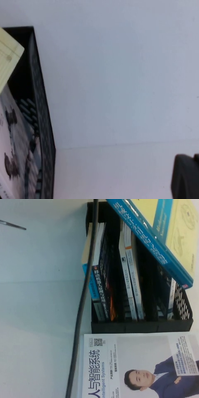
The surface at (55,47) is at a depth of 41.0 cm.
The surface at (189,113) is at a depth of 52.5 cm.
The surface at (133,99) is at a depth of 49.1 cm.
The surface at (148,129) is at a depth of 54.5 cm.
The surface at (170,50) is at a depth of 43.3 cm.
